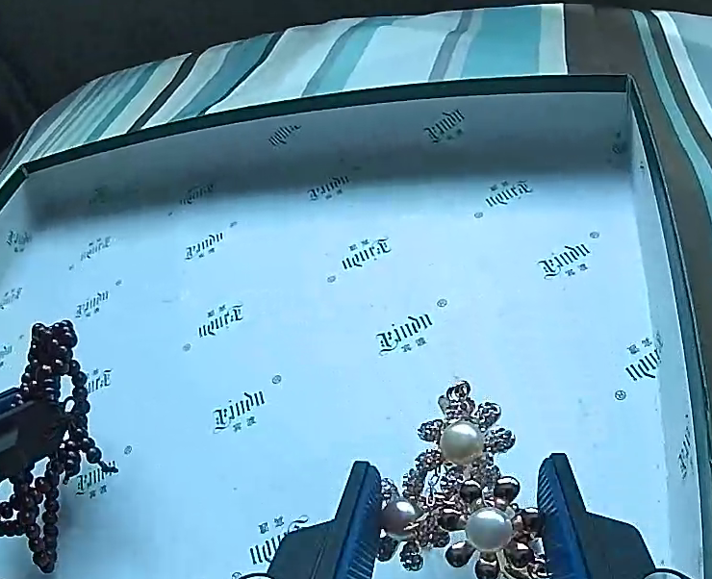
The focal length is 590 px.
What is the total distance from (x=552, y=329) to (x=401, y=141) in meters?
0.113

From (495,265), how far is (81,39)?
2.679 ft

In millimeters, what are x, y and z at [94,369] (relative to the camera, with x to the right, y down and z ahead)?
(-107, 30, 222)

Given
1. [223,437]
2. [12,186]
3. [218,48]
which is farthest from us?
[218,48]

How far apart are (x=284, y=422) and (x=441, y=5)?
59.8 centimetres

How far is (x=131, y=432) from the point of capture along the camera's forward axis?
19.4 centimetres

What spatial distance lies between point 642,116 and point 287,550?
179 mm

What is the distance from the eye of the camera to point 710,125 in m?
0.243

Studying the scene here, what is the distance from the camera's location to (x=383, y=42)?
0.358m

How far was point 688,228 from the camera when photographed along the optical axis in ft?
0.618

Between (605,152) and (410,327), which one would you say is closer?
(410,327)

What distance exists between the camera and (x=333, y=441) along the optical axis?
17.0 cm

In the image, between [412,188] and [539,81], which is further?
[412,188]

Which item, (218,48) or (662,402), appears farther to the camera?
(218,48)

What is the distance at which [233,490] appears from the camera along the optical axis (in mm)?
168

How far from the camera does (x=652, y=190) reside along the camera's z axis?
169 millimetres

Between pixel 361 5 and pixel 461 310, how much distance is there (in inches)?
22.90

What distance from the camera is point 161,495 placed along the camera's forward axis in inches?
6.83

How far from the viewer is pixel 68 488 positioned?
0.185 meters

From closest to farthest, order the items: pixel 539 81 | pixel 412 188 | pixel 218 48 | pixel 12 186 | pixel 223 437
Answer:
pixel 223 437, pixel 539 81, pixel 412 188, pixel 12 186, pixel 218 48

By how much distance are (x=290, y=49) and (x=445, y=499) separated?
378 millimetres

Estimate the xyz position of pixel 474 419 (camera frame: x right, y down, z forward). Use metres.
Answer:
(0.026, 0.029, 0.127)

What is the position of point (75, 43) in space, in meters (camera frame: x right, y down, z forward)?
(-0.436, -0.371, 0.765)
